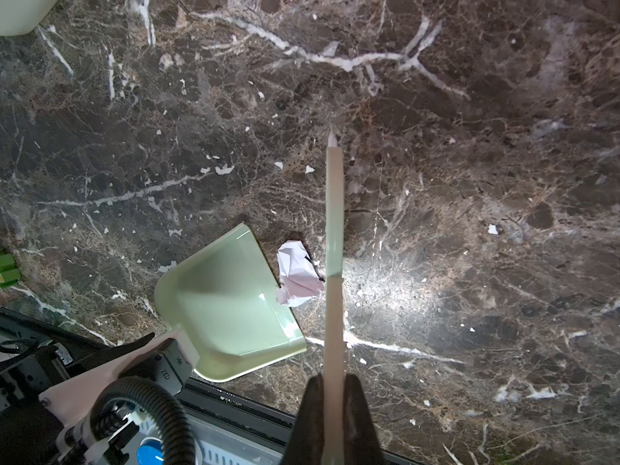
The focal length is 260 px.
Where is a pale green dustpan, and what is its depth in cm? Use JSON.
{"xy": [226, 306], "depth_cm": 28.6}
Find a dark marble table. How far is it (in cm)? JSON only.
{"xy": [525, 201], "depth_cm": 18.3}
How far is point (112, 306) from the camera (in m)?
0.347
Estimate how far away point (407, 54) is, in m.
0.182
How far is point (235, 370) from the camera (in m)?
0.298
